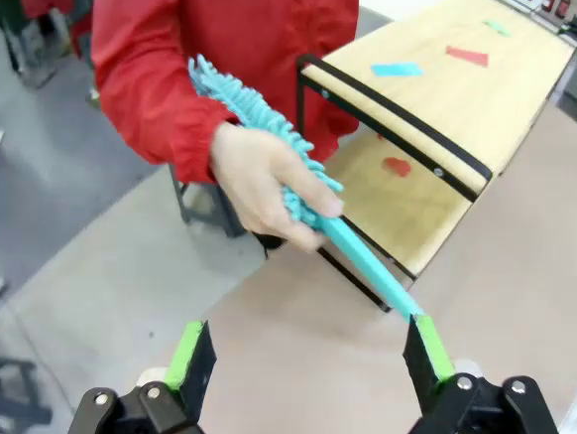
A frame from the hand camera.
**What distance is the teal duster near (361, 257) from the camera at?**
11.2 inches

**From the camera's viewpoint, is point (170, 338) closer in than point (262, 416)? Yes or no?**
no

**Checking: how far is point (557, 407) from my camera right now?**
17.0 inches

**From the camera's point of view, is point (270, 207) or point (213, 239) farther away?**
point (213, 239)

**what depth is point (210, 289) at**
59.3 inches

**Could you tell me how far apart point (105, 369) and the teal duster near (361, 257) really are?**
57.9 inches

